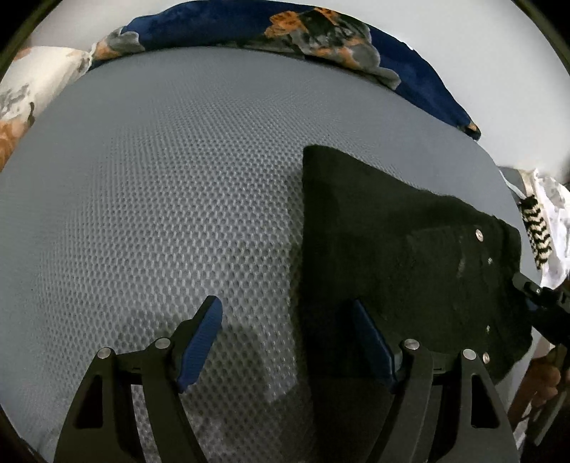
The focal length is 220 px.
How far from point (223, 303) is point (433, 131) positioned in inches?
16.90

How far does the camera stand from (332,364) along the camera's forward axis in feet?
0.310

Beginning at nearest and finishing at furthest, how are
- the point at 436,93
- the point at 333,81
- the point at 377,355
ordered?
the point at 377,355 < the point at 333,81 < the point at 436,93

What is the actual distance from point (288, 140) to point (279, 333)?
0.145 metres

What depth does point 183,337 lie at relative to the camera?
72 mm

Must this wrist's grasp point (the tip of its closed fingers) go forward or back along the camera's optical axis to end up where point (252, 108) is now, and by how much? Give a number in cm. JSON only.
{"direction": "forward", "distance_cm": 4.9}

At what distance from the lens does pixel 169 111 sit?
15.5 centimetres

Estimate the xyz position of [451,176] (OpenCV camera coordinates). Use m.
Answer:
(0.235, -0.092, 0.233)

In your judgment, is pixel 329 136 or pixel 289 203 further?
pixel 329 136

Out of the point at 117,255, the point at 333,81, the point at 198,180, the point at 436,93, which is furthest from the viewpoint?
the point at 436,93

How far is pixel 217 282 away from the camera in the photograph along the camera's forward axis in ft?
0.374

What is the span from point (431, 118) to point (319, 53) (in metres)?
0.274

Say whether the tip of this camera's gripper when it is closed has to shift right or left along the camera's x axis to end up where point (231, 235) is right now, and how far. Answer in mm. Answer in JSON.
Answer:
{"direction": "left", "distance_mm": 31}

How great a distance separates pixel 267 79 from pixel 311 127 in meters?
0.112

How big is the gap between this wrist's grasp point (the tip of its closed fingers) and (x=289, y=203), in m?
0.061

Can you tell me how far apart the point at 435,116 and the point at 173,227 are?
21.87 inches

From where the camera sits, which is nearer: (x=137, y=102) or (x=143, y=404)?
(x=143, y=404)

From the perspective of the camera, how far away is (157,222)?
117mm

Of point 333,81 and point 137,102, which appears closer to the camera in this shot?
point 137,102

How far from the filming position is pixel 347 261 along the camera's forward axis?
109mm

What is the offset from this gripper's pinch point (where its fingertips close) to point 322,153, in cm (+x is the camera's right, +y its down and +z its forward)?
(2.5, -9.2, 0.4)

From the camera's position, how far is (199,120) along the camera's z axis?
6.17 inches

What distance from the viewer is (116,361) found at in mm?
56

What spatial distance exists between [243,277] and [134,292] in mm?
64

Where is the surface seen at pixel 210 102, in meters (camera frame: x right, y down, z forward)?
(-0.071, -0.133, 0.172)

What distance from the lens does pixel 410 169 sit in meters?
0.200

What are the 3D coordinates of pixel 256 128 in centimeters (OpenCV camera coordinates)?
(-2.4, -9.5, 16.6)
